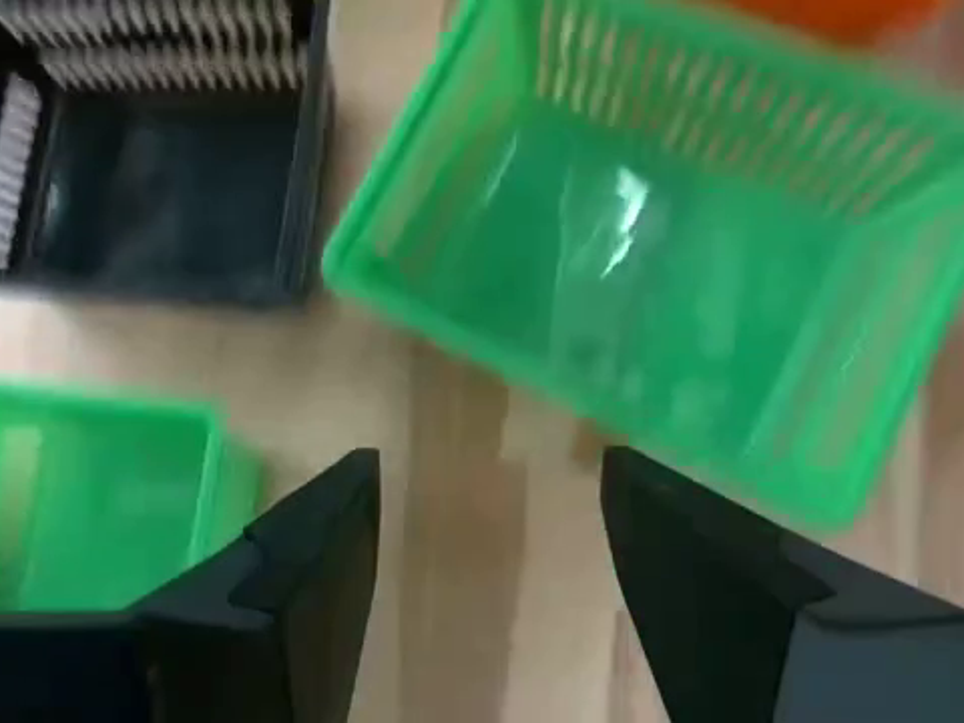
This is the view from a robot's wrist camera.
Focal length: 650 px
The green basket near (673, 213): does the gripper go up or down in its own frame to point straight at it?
up
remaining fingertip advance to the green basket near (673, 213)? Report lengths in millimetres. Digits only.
140
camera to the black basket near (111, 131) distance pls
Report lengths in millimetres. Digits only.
272
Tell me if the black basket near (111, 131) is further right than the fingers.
no
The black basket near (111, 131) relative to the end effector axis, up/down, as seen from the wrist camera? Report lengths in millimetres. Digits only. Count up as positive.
+56
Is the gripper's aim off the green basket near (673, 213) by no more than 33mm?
no
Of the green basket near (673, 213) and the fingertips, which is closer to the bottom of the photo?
the fingertips
